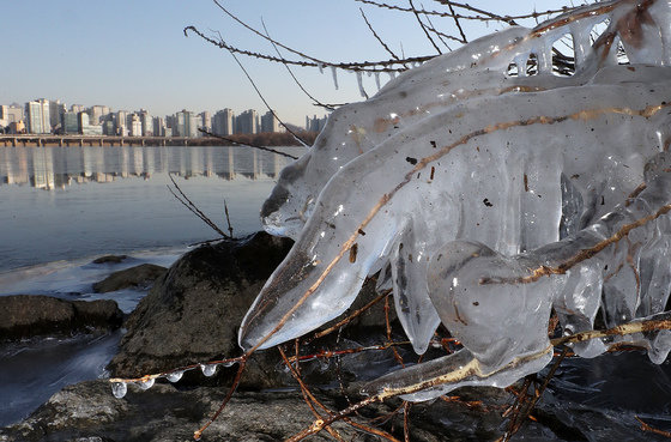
Could you estimate how far the dark rock at [218, 316] is from the camera? Answer in m.
Answer:
1.56m
What's the as-the-crow-flies distance from the bare branch at [318, 62] to the dark rock at [218, 316]? Answer in m.
Answer:
0.66m
Find the distance between the bare branch at [318, 62] and the camera. Answer in m.
Answer:
1.11m
